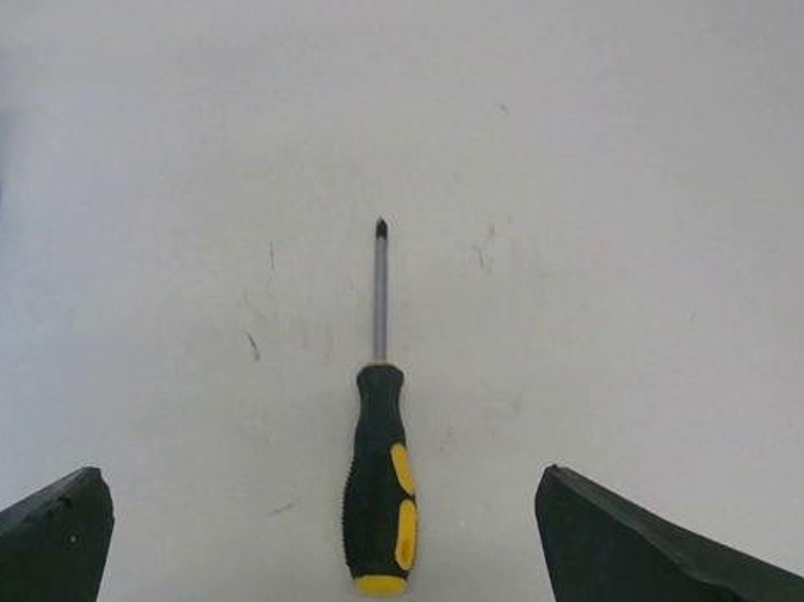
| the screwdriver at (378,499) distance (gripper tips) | 97 millimetres |
